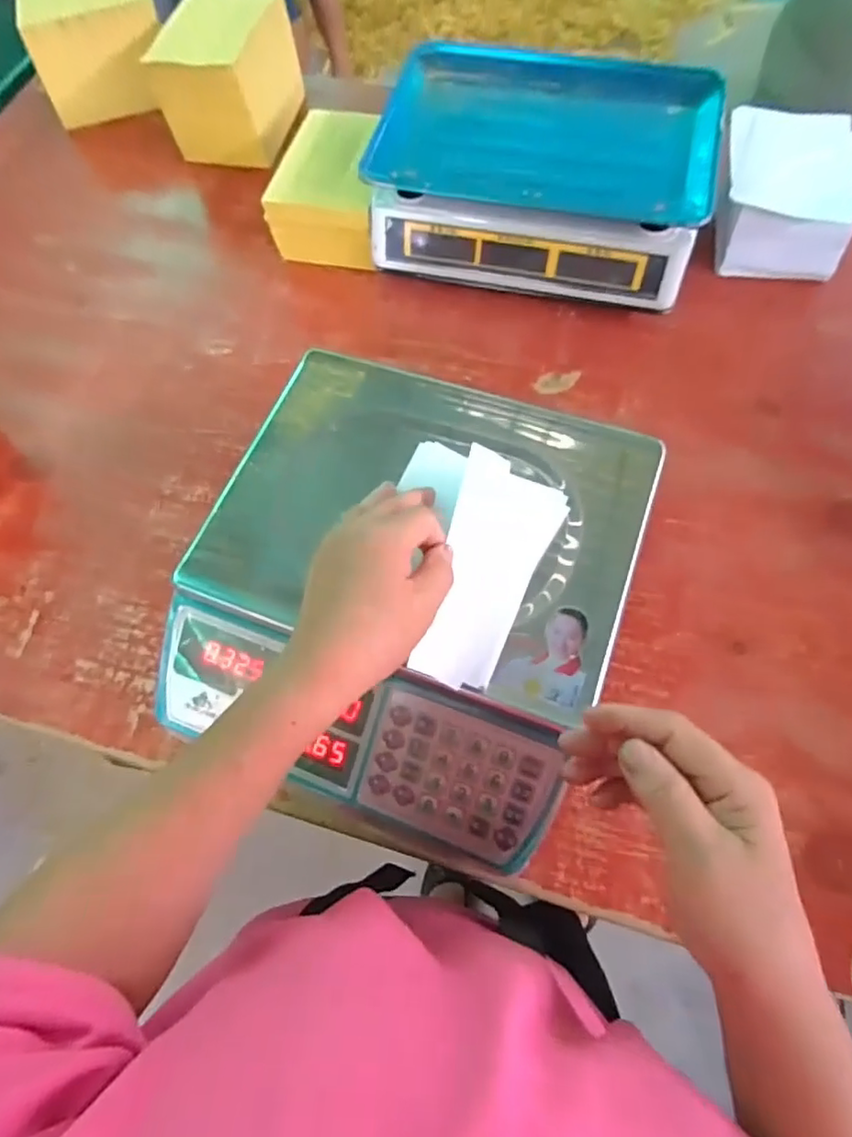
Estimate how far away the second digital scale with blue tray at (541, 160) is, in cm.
63.1
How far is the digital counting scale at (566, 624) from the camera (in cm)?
43.4
